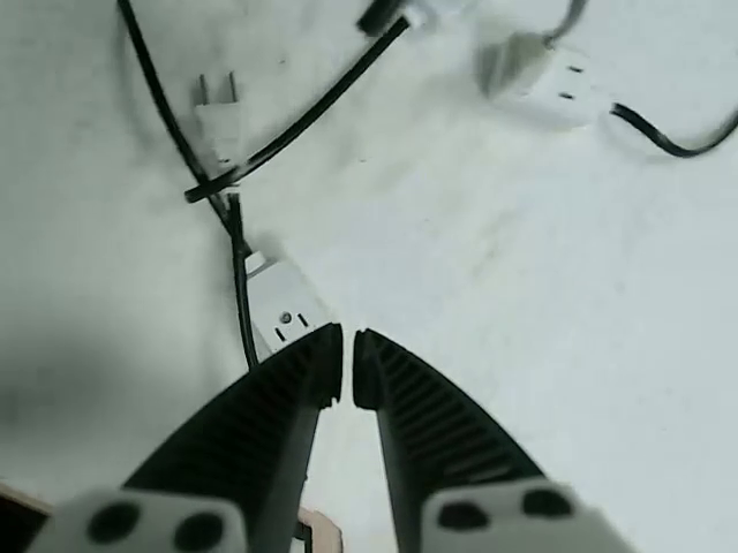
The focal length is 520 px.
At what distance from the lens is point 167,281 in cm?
24.0

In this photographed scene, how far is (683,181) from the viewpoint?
0.265 m

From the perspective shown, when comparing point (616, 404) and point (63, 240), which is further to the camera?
point (616, 404)

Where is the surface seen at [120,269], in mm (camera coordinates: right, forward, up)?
(-118, 237, 4)

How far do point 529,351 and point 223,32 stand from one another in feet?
0.688

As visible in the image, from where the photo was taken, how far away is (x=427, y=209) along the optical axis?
9.86 inches

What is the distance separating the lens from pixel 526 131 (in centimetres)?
25.2

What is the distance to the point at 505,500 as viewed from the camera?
7.7 centimetres

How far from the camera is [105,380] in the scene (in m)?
0.242

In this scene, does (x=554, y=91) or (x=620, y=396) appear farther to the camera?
(x=620, y=396)

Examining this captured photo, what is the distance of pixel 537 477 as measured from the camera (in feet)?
0.280

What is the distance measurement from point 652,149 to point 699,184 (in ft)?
0.105

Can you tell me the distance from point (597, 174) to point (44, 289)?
26.6 cm

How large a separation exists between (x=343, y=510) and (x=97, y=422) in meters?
0.125

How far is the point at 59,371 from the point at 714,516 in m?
0.350

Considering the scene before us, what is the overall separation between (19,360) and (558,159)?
270 mm

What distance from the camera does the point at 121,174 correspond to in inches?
9.17

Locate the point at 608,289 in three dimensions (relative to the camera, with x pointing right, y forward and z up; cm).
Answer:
(11.6, 26.6, -0.7)

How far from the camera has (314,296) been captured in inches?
9.78

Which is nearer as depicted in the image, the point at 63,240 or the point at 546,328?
the point at 63,240

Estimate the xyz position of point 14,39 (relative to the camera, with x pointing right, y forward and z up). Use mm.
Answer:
(-158, 222, 102)
